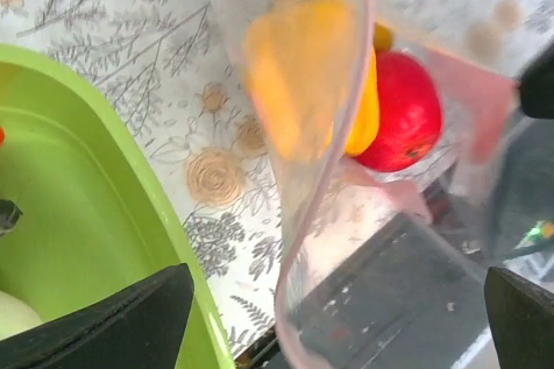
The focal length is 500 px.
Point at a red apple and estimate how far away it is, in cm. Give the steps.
Position in the image: (411, 121)
Edge pixels: (392, 171), (416, 61)
Size in pixels = √((416 - 392)² + (171 - 61)²) = 113 px
True size ≈ 7.3 cm
Depth = focal length × true size / size in pixels = 500 × 7.3 / 113 = 32.3 cm
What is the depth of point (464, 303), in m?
0.42
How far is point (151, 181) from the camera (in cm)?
25.5
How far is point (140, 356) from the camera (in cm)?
11.4
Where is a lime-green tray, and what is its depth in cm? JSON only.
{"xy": [99, 235], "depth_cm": 31.1}
